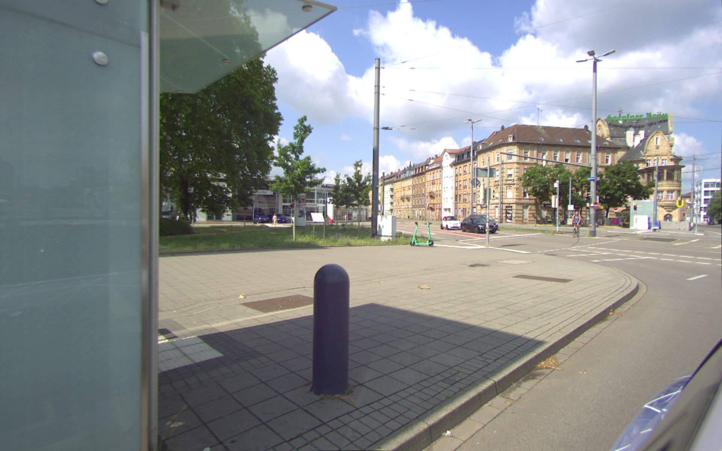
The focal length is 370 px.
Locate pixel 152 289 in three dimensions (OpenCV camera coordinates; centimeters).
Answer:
(-381, 123, 701)

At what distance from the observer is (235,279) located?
8262mm

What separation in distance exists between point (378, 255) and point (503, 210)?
6657cm

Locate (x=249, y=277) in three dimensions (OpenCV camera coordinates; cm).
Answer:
(-244, 125, 854)

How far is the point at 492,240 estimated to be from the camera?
2510 centimetres

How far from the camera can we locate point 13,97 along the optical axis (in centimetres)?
142

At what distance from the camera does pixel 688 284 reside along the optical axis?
8813 millimetres

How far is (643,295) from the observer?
7577 millimetres

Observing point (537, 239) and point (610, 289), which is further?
point (537, 239)

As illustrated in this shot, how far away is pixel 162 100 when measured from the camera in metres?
1.93

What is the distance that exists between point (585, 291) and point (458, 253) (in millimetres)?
8132

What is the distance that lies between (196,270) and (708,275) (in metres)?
13.7

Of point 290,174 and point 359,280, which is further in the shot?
point 290,174

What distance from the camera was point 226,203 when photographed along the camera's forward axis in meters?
39.9

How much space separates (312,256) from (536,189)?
204 ft

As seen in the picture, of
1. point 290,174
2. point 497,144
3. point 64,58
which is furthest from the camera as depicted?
point 497,144

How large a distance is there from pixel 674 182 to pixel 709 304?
9073 cm

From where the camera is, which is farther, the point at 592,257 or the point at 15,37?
the point at 592,257

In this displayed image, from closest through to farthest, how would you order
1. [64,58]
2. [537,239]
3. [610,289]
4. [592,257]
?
[64,58]
[610,289]
[592,257]
[537,239]

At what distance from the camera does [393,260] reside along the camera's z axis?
12.2 m

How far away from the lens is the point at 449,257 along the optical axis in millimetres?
13615

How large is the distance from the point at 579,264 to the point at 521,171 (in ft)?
215

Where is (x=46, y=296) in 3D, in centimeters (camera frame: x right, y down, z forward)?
(-525, 123, 632)
